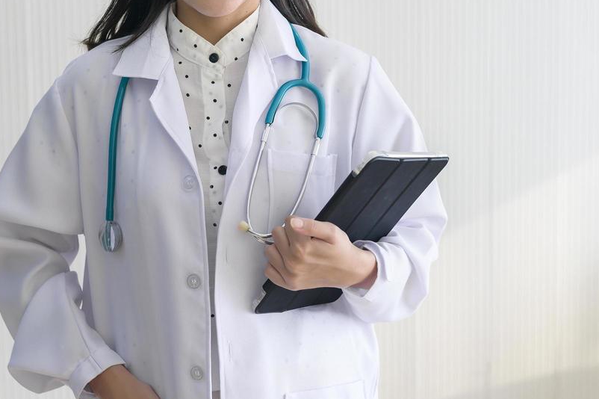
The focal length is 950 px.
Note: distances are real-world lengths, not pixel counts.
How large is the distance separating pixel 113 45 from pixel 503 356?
127cm

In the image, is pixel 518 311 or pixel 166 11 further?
pixel 518 311

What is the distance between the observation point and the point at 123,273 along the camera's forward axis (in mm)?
1167

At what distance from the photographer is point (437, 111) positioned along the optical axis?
2.01 metres

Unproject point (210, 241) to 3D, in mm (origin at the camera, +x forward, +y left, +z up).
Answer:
(1150, 106, -50)

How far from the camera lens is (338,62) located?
1.20 metres

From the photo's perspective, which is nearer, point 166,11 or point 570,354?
point 166,11

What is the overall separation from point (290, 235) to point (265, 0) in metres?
0.34

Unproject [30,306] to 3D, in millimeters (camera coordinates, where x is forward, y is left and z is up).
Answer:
(1168, 320, -127)

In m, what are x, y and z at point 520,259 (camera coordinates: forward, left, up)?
(2.10, -0.49, -0.13)

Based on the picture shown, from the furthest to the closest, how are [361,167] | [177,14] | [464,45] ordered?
[464,45], [177,14], [361,167]

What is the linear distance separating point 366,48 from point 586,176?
584 millimetres

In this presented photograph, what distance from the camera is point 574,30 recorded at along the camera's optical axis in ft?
6.70

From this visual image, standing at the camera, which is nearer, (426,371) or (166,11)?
(166,11)

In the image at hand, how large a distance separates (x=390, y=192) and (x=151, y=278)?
30 centimetres

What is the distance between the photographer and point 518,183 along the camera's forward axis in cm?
208

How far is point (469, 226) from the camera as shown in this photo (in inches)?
81.3

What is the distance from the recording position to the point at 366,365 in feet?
4.00

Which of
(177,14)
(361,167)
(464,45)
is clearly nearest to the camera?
(361,167)

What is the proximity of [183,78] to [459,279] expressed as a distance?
3.52 feet

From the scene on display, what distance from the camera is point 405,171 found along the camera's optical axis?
1048 millimetres

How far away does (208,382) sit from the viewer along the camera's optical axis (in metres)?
1.11

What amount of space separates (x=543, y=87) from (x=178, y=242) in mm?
1195
